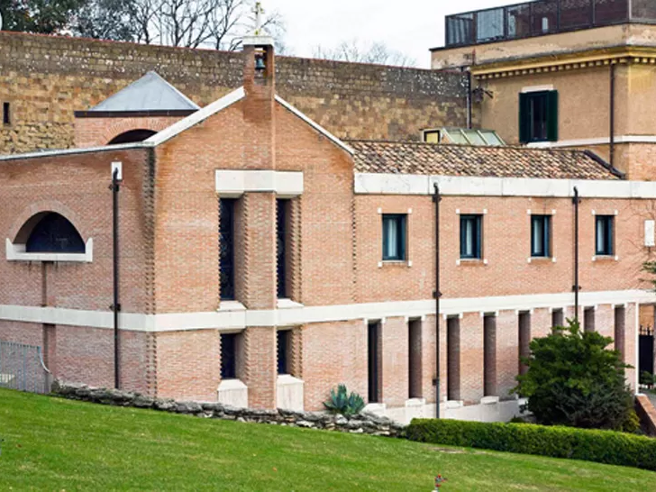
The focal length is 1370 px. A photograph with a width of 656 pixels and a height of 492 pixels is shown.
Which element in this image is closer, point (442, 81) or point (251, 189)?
point (251, 189)

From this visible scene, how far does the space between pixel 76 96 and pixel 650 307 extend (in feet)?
61.5

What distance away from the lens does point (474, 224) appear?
119 ft

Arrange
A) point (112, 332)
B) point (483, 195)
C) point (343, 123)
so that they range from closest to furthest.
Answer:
point (112, 332), point (483, 195), point (343, 123)

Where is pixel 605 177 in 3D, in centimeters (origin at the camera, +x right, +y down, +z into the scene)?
(821, -202, 4047)

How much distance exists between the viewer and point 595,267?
39.0 metres

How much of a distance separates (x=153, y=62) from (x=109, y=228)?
10.5m

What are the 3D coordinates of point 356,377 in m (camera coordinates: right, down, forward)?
(0.68, 3.15, 32.87)

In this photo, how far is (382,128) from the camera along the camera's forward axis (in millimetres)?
44457

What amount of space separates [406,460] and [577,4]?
22304 mm

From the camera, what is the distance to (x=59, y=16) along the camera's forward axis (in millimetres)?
54204

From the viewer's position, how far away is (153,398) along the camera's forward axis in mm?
28496

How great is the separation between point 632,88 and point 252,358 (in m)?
17.4

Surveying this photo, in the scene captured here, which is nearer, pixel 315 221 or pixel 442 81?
pixel 315 221

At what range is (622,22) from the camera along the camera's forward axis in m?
41.8

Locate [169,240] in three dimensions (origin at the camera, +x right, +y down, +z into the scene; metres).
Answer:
(-3.44, -0.13, 29.76)

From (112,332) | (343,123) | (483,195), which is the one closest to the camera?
(112,332)

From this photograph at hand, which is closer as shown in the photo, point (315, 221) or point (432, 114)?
point (315, 221)

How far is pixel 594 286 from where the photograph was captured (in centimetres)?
3907

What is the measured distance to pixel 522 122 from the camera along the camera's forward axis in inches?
1777

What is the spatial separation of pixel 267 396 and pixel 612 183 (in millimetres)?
14105

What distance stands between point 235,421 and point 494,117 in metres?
21.1

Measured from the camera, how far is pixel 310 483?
21.8 metres
